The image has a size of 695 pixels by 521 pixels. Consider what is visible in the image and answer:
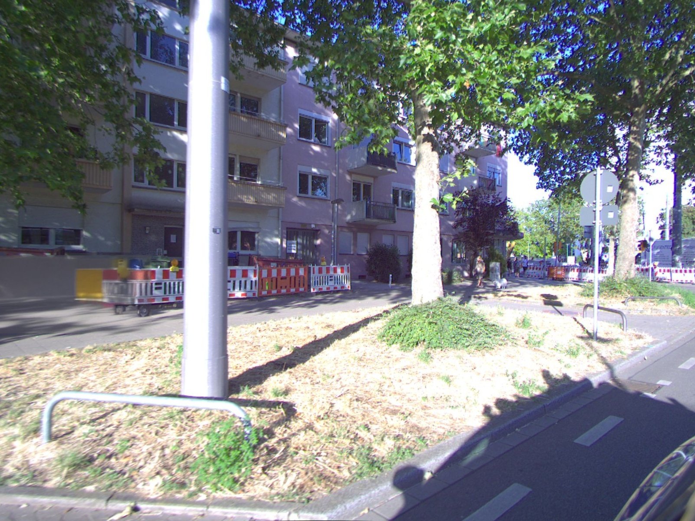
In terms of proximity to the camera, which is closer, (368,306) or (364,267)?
(368,306)

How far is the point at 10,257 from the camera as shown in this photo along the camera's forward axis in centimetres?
952

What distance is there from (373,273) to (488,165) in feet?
51.7

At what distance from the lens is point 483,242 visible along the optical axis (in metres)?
28.5

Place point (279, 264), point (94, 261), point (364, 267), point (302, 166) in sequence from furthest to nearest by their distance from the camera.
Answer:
point (364, 267) → point (302, 166) → point (279, 264) → point (94, 261)

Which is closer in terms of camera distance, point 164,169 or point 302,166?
point 164,169

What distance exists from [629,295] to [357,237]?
43.9 feet

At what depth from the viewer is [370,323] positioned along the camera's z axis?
8279mm

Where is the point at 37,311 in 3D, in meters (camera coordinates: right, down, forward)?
(-6.89, 1.09, 9.17)

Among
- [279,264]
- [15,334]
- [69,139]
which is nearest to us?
[15,334]

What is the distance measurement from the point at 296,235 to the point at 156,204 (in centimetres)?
732

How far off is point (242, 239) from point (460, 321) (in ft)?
61.7

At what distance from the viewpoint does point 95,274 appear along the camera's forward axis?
398 inches

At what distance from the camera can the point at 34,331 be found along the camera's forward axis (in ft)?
26.1

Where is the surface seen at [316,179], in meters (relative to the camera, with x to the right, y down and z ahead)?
(-1.75, -4.38, 24.04)

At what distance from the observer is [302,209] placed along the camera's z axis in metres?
21.7

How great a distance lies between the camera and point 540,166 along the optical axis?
871 inches

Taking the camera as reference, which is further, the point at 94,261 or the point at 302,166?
the point at 302,166

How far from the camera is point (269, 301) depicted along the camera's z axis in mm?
13238

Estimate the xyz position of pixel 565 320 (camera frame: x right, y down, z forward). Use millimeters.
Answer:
(4521, 1203, 9289)

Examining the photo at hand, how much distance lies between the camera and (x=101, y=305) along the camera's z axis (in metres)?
10.3

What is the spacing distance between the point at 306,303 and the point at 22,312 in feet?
22.9

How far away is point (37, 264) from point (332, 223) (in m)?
15.0
